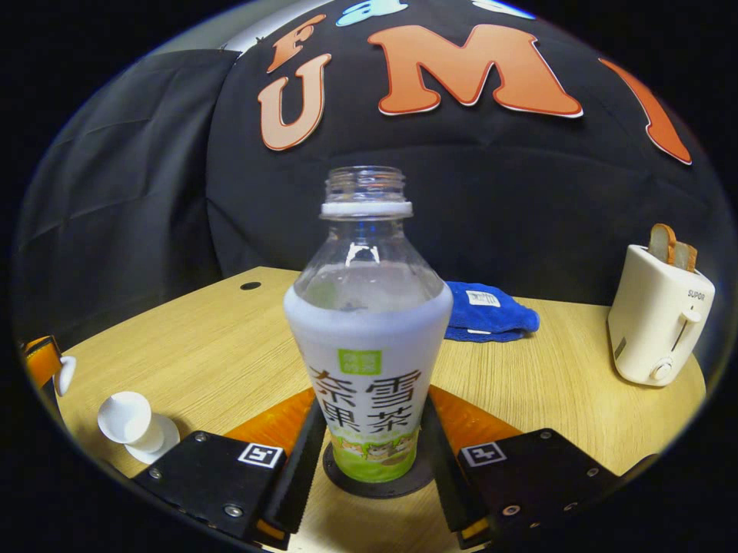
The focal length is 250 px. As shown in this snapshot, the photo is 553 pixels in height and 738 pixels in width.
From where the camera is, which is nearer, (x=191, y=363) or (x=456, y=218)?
(x=191, y=363)

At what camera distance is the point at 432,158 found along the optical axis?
0.304 m

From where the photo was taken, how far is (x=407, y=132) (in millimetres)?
303

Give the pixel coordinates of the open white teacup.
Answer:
(127, 418)

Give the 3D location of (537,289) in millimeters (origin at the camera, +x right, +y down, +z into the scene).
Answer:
(252, 21, 305)

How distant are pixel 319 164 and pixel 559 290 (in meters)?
0.477

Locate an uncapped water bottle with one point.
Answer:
(368,337)

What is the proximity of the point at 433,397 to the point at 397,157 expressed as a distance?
1.156ft

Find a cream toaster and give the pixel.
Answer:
(656, 326)

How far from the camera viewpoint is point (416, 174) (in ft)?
1.077

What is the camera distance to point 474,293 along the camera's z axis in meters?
0.319

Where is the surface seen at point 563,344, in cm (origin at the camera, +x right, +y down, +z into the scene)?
(23.1, 9.0, 21.5)

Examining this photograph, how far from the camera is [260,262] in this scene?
63.6cm

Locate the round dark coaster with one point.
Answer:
(377, 482)

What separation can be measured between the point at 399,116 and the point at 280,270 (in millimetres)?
470

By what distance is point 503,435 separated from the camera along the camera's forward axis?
69 millimetres

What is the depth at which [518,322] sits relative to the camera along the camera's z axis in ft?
0.805

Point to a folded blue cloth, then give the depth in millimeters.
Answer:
[488, 311], 273 millimeters

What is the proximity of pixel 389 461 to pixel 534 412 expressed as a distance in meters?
0.136

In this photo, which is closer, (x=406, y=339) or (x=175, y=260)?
(x=406, y=339)

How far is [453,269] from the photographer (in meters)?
0.363

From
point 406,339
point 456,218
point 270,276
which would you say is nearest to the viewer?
point 406,339
